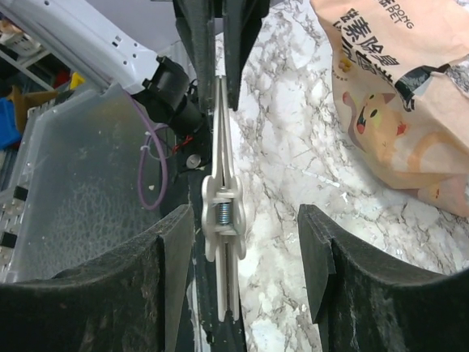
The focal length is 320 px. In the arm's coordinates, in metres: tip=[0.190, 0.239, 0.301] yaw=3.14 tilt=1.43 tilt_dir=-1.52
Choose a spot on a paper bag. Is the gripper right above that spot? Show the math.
Paper bag: at (424, 135)
Spot straight below the gripper: (343, 299)
Gap right in the image ≈ 0.114 m
Gap up in the image ≈ 0.116 m
Image right, in the arm's axes = (cos(yaw), sin(yaw)) = (cos(3.14), sin(3.14)) = (-1.000, 0.002)
Image up, in the arm's axes = (-sin(yaw), cos(yaw)) = (-0.002, -1.000)
Move = gap right · image right + gap up · image up = 0.114 · (-1.000, 0.002) + 0.116 · (-0.002, -1.000) = (-0.114, -0.116) m
New position = tip + move = (0.190, 0.239) + (-0.114, -0.116) = (0.076, 0.123) m
Distance to move = √((-0.114)² + (-0.116)²) = 0.163 m
Lined up (within 0.02 m)? 0.163 ≥ 0.02, so no
